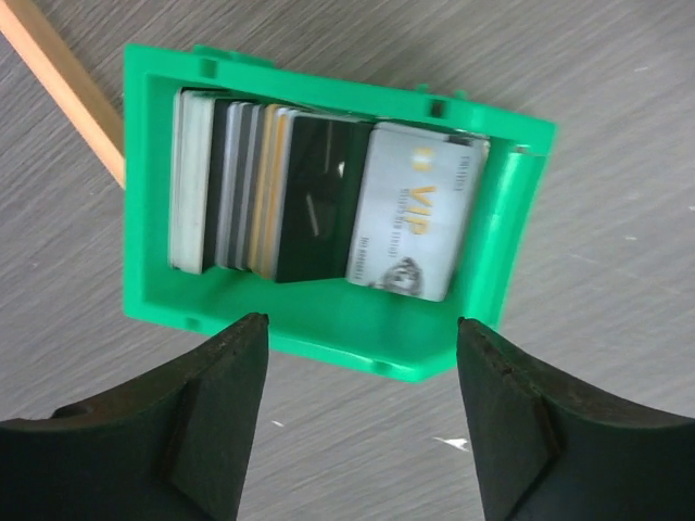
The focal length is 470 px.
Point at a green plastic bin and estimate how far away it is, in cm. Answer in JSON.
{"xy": [344, 325], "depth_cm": 23.2}
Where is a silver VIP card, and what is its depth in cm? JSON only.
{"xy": [421, 163], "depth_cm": 23.9}
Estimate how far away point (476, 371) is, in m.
0.11
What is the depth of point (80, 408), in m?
0.07
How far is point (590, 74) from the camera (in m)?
0.23
